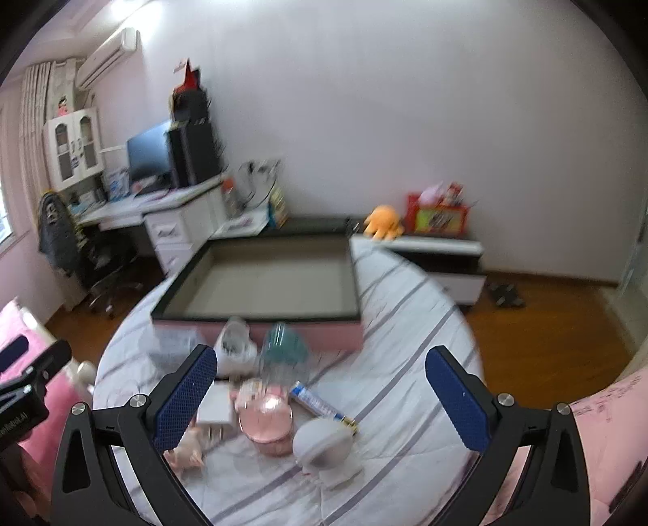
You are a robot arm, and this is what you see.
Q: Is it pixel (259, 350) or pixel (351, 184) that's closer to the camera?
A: Pixel (259, 350) sits closer.
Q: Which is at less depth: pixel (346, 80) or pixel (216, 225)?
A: Pixel (346, 80) is the nearer one.
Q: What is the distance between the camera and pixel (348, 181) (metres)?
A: About 1.38 meters.
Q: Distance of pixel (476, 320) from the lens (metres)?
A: The camera is 1.21 meters from pixel (476, 320).
